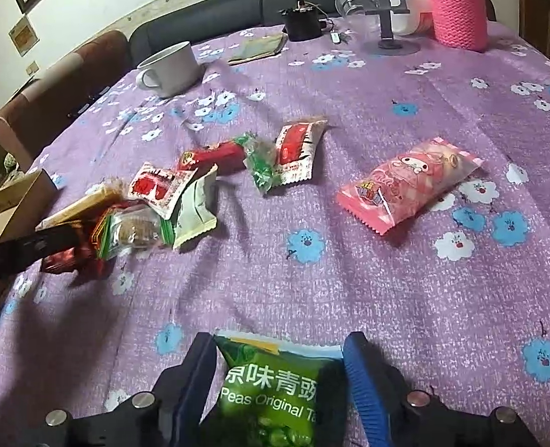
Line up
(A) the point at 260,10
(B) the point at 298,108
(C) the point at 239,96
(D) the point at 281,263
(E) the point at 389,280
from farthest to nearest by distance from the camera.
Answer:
(A) the point at 260,10
(C) the point at 239,96
(B) the point at 298,108
(D) the point at 281,263
(E) the point at 389,280

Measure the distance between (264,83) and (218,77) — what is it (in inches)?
3.12

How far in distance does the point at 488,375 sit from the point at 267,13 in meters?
1.524

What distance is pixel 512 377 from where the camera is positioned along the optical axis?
0.284 ft

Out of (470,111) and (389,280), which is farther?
(470,111)

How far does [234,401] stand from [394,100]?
0.259 m

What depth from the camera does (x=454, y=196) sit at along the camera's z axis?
15.7 centimetres

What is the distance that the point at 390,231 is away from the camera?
6.08 inches

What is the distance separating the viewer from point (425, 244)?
5.63 inches

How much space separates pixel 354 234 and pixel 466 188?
0.255 ft

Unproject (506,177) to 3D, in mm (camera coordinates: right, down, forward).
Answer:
(145, -34, 154)

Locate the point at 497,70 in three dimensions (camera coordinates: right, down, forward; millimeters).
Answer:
(243, -180, 246)

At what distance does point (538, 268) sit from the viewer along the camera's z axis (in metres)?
0.112

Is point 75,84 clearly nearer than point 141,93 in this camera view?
No

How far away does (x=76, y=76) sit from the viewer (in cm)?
127.2

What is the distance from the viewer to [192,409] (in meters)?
0.073

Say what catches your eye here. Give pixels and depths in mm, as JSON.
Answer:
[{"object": "green pea packet", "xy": [277, 413], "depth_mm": 85}, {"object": "purple flowered desk", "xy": [456, 322], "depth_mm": 112}]

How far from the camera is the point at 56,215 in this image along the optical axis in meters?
0.211
